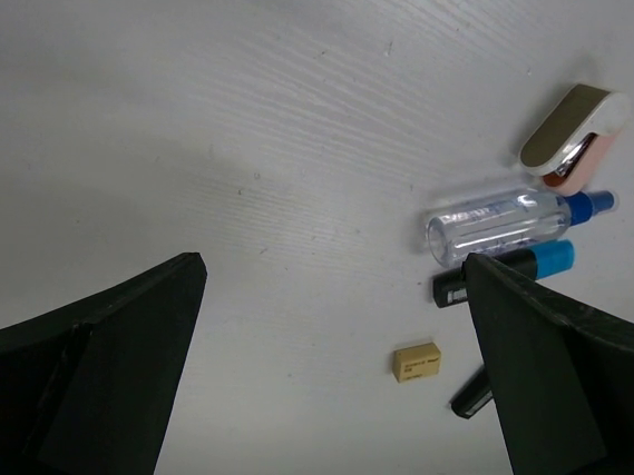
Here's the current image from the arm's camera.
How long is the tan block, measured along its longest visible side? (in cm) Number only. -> 3.8
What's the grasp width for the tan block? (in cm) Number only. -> 2.4
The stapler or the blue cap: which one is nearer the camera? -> stapler
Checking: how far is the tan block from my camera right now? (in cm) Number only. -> 31.3
